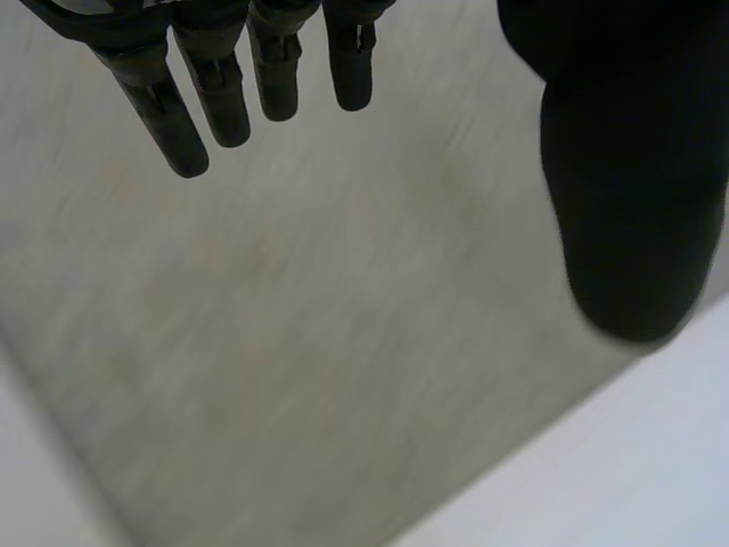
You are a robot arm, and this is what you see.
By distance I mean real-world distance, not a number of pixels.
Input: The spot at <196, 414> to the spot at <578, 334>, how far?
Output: 54.6 cm.
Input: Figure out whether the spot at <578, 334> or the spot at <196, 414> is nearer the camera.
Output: The spot at <196, 414>.
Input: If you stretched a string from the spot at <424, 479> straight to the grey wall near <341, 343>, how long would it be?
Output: 21.7 cm.
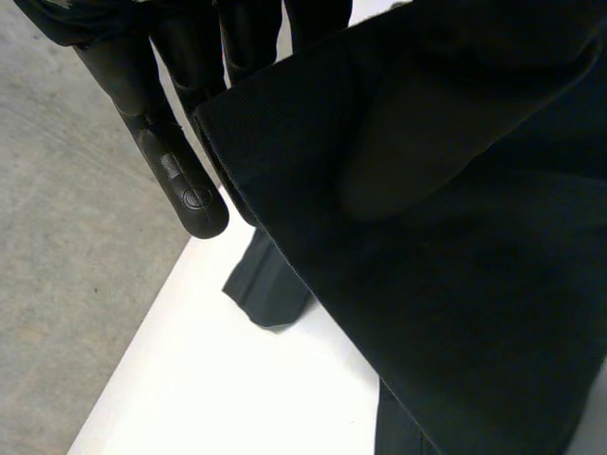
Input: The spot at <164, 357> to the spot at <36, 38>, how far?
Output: 55.1 cm.
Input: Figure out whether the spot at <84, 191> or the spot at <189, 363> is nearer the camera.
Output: The spot at <189, 363>.
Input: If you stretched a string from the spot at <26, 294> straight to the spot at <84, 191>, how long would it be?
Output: 19.3 cm.
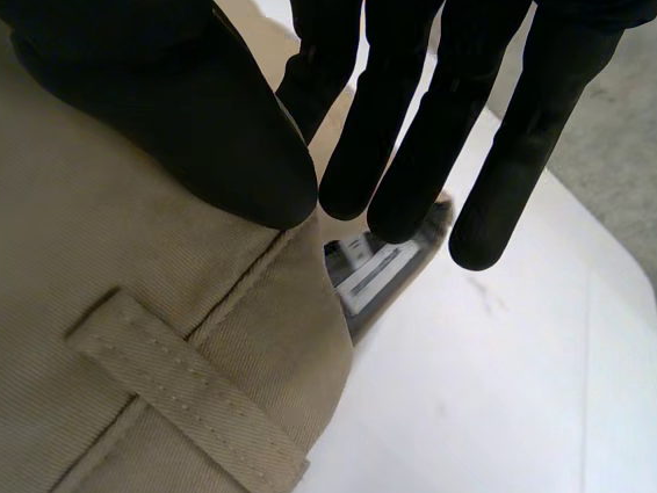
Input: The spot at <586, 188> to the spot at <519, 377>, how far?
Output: 43.9 cm.
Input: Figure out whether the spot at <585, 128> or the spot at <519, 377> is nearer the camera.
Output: The spot at <519, 377>.
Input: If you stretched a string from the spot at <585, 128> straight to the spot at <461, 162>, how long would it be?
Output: 26.6 cm.
